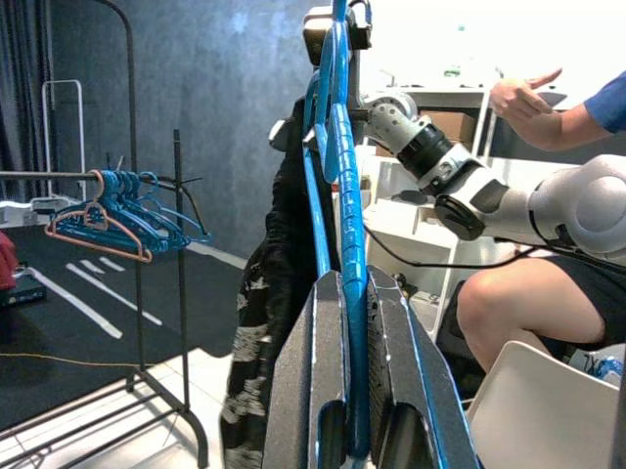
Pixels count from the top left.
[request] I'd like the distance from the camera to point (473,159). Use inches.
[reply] 15.7 inches
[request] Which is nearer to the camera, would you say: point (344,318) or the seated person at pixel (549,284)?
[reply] point (344,318)
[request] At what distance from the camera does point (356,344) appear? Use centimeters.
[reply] 8.4 centimeters
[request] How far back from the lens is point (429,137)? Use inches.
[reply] 15.9 inches
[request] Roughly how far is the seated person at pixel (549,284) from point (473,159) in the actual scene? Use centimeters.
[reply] 46.8 centimeters
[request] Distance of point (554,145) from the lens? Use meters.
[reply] 0.789 meters
